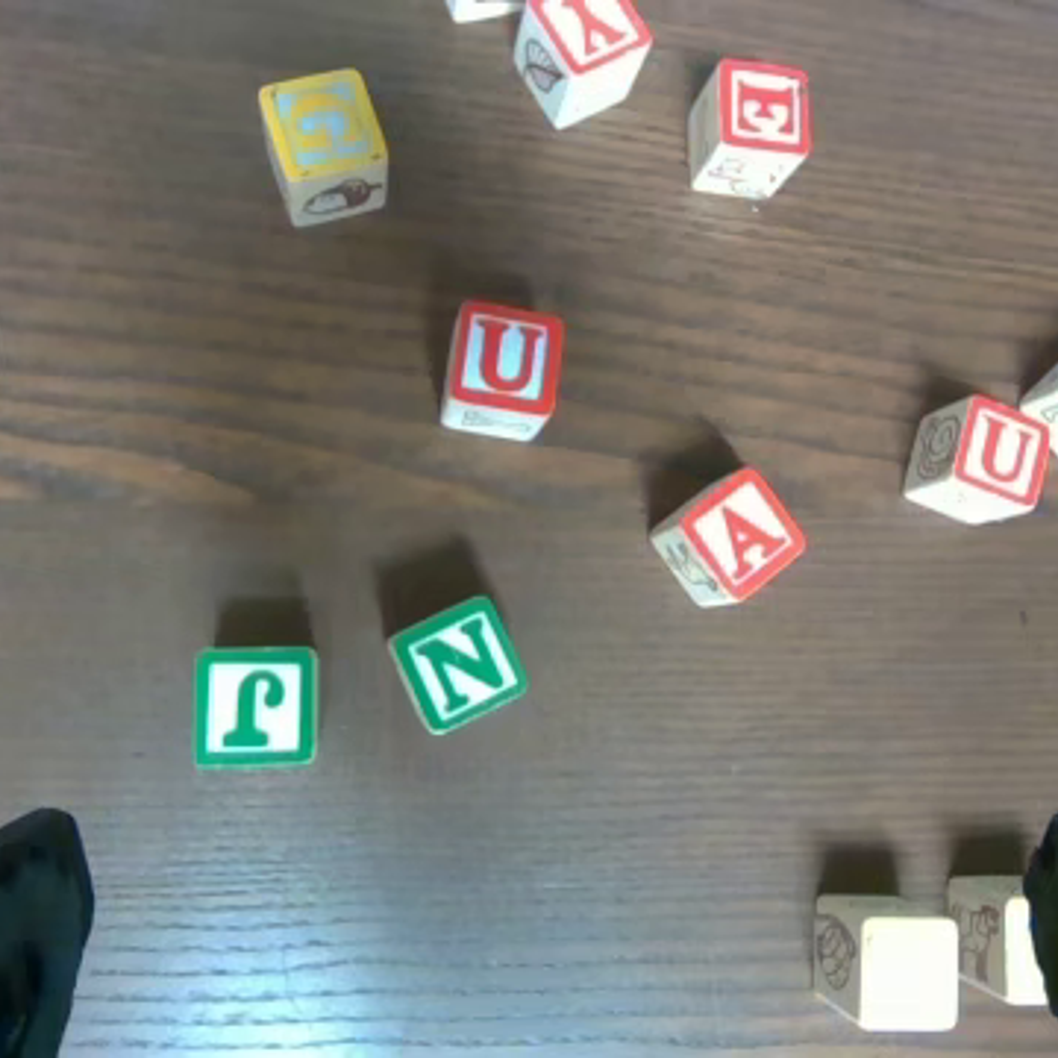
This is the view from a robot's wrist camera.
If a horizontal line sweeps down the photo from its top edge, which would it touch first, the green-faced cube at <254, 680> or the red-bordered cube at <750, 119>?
the red-bordered cube
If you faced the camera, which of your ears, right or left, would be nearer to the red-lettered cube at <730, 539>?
left
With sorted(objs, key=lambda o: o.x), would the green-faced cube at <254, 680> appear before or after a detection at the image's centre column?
before
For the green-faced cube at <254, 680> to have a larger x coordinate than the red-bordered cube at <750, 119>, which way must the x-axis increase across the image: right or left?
left
